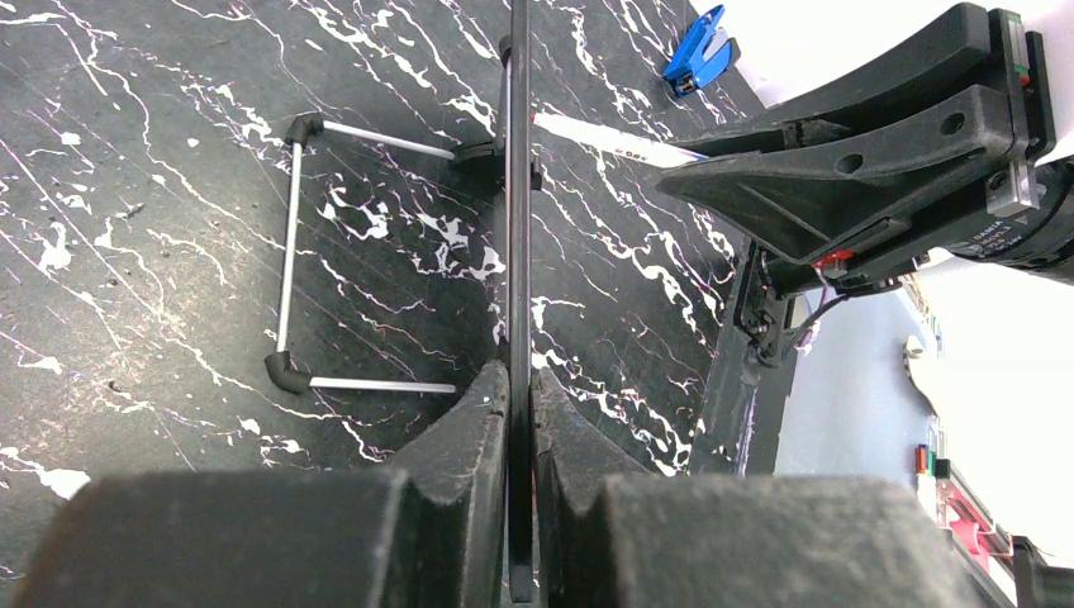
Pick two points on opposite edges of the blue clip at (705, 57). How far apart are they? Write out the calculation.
Physical span ~ 5.9 cm
Opposite edges: (686, 33), (719, 75)
Span in the image = sqrt((719 - 686)**2 + (75 - 33)**2) = 53 px
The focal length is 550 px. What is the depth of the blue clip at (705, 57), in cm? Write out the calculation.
Distance = focal length * physical span / span in the image = 550 * 5.9 / 53 = 61.2 cm
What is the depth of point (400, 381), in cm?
31.6
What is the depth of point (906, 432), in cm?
77.4
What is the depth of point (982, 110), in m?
0.170
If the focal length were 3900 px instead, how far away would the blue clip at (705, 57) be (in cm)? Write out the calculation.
Distance = focal length * physical span / span in the image = 3900 * 5.9 / 53 = 434.2 cm
